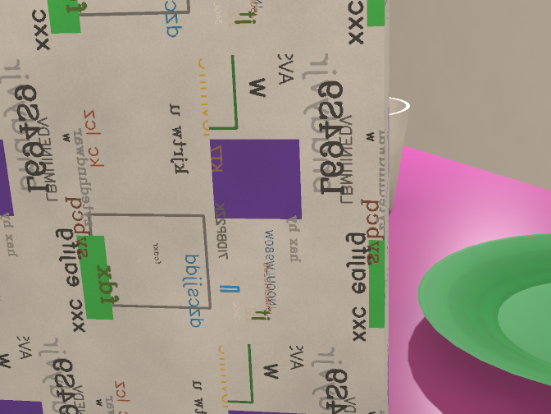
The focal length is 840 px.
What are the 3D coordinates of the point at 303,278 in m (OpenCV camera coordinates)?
(0.011, 0.027, 0.322)

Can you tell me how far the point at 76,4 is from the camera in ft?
0.989

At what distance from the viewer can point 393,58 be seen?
3.640 feet

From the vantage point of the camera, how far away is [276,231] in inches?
12.51

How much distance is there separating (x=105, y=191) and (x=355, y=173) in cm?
9.6

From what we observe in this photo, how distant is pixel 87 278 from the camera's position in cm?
33.6

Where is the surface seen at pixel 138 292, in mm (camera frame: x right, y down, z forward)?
(-54, 34, 335)

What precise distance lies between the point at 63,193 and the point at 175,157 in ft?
0.157

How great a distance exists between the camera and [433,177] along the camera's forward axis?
776mm

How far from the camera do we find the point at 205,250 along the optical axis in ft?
1.066

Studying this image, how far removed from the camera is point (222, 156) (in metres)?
0.311

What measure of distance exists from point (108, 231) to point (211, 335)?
0.058m

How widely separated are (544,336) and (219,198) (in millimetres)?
240

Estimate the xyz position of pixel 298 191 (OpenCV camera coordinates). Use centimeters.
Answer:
(0.9, -0.6, 31.1)

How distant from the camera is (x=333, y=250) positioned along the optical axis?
0.317 metres

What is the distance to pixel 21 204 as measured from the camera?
0.330 m

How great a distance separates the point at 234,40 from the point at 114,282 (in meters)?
0.108
